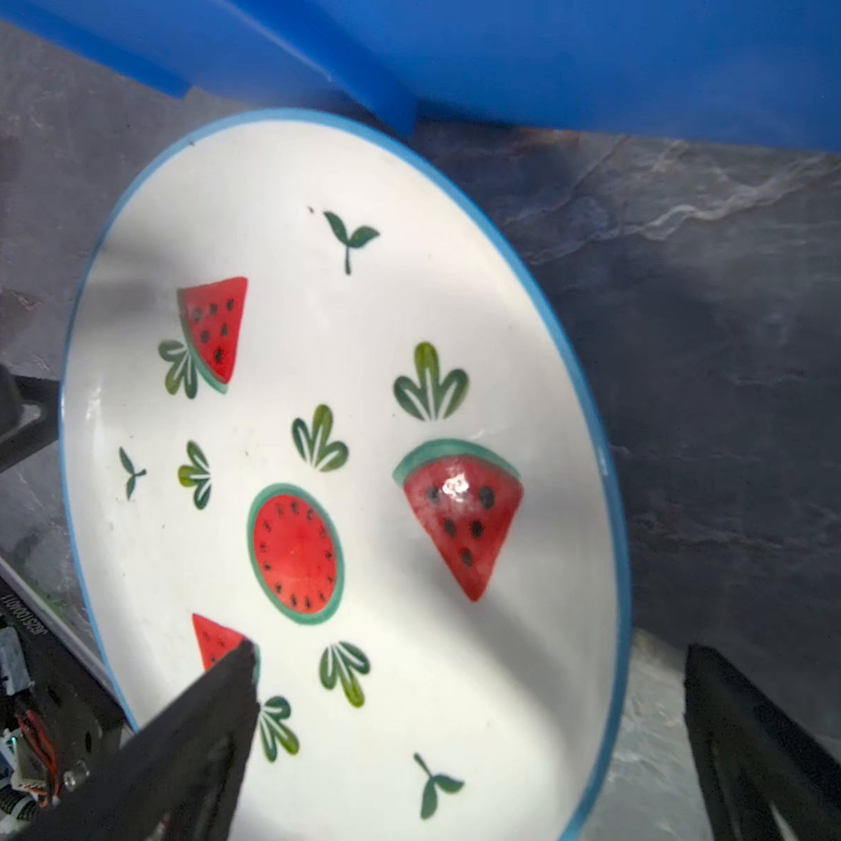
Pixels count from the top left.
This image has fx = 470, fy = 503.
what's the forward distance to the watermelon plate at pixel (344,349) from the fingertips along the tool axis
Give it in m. 0.06 metres forward.
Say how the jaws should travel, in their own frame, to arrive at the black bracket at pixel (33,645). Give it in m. Move 0.24 metres left, 0.14 metres down and 0.12 metres forward.
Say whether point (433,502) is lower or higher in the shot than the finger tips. Point (433,502) is higher in the shot.
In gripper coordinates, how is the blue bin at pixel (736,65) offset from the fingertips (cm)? Measured from the fingertips in the gripper's own frame, the blue bin at pixel (736,65) lies 4 centimetres right, 10 centimetres up and 2 centimetres forward.
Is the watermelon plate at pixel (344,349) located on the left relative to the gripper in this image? yes
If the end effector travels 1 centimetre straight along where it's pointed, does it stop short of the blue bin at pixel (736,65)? yes
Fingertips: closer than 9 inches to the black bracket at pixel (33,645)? no
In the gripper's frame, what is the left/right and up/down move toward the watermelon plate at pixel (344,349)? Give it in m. Shift 0.03 metres left and 0.04 metres up.
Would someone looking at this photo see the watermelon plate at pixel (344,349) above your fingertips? Yes.
